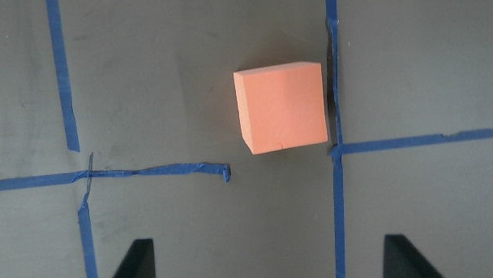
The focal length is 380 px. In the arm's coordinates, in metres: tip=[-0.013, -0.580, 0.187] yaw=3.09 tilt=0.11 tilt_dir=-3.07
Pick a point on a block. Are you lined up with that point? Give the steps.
Block: pixel (280, 102)
Where the gripper would land: (230, 154)
Gap right in the image ≈ 0.034 m
Gap up in the image ≈ 0.052 m
Image right, in the arm's axes = (cos(yaw), sin(yaw)) = (cos(3.09), sin(3.09)) = (-0.999, 0.052)
Image up, in the arm's axes = (-sin(yaw), cos(yaw)) = (-0.052, -0.999)
Move = gap right × image right + gap up × image up = 0.034 × (-0.999, 0.052) + 0.052 × (-0.052, -0.999) = (-0.037, -0.050) m
New position = tip + move = (-0.013, -0.580) + (-0.037, -0.050) = (-0.050, -0.630) m
Length of the move = √((-0.037)² + (-0.050)²) = 0.062 m
Lined up (within 0.02 m)? 0.062 ≥ 0.02, so no
